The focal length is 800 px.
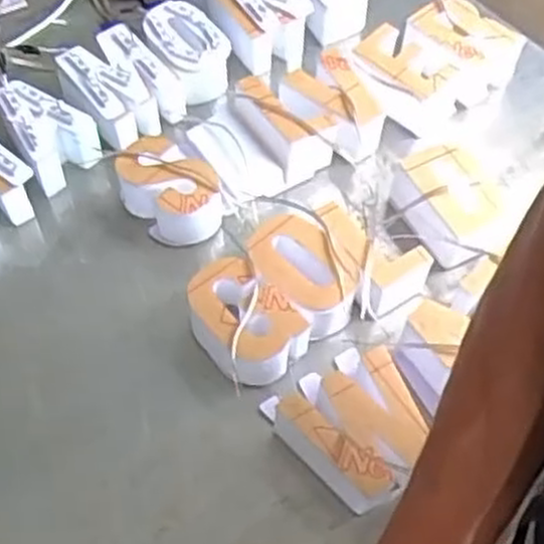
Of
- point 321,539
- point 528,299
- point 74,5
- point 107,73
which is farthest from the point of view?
point 74,5

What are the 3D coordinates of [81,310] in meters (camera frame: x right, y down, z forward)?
(-0.145, 0.029, 0.607)

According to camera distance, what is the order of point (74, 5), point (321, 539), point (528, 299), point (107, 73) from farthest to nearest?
point (74, 5), point (107, 73), point (321, 539), point (528, 299)

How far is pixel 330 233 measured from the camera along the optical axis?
0.592 meters

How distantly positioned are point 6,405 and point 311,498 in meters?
0.225

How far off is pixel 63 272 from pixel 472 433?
1.193ft

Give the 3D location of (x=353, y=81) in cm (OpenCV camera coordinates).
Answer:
(6.6, -15.5, 67.8)

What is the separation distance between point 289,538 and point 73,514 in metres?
0.145

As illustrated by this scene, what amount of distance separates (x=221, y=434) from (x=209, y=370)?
52 mm

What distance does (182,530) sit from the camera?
0.520 meters

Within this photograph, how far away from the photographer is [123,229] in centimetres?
65.1

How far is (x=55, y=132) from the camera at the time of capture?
2.130 feet

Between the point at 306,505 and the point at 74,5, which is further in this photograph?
the point at 74,5

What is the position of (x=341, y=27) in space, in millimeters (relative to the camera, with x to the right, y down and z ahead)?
(63, -222, 757)

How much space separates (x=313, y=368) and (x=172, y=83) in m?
0.268

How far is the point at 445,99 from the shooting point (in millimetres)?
712

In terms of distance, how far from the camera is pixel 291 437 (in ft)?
1.750

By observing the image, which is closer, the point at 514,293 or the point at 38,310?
the point at 514,293

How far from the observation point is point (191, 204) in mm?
608

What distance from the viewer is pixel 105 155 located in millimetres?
636

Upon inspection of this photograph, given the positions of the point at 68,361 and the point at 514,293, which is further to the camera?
the point at 68,361

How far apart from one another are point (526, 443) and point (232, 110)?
1.310 ft

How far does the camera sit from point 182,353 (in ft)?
1.945
